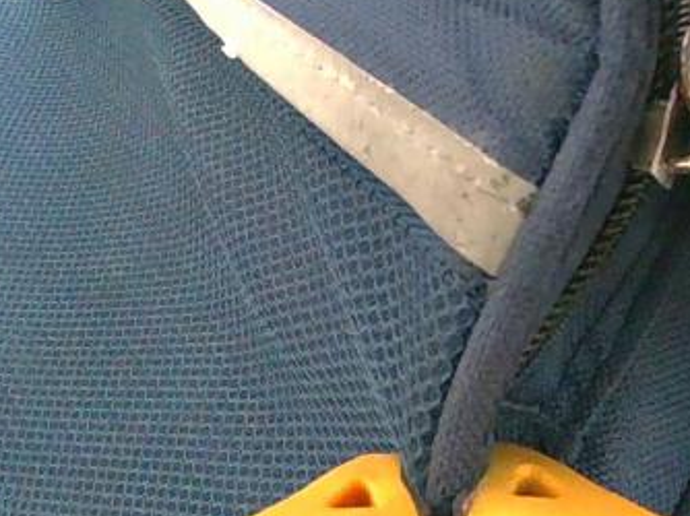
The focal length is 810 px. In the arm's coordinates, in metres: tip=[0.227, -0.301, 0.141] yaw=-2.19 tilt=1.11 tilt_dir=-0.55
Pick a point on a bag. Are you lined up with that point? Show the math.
Bag: at (236, 186)
Where the gripper would land if lowered vertically: (438, 490)
Error right in the picture: about -0.033 m
Error up in the picture: about 0.050 m
Picture right, in the arm's axes = (cos(yaw), sin(yaw)) = (cos(-2.19), sin(-2.19)) = (-0.580, -0.814)
Picture up, in the arm's axes = (-sin(yaw), cos(yaw)) = (0.814, -0.580)
Move = error right * picture right + error up * picture up = -0.033 * (-0.580, -0.814) + 0.050 * (0.814, -0.580) = (0.060, -0.002) m
Target = tip + move = (0.227, -0.301) + (0.060, -0.002) = (0.287, -0.303) m
Distance to move = sqrt(0.060^2 + (-0.002)^2) = 0.060 m
Lined up (within 0.02 m)? 0.060 >= 0.02, so no
